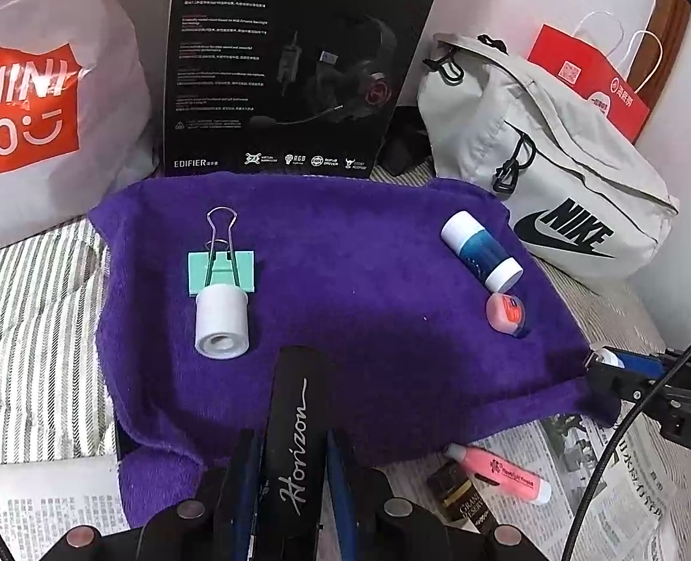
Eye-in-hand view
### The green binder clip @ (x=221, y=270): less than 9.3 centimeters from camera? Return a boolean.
False

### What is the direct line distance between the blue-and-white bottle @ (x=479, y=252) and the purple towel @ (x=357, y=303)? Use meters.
Straight line: 0.126 meters.

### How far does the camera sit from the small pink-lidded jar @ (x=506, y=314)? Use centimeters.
It's 26.6 centimeters away.

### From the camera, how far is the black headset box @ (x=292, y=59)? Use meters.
0.261 meters or so.

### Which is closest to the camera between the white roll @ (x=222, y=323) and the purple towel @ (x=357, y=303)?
Going with the white roll.

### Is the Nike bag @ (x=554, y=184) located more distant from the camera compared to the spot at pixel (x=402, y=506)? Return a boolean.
True

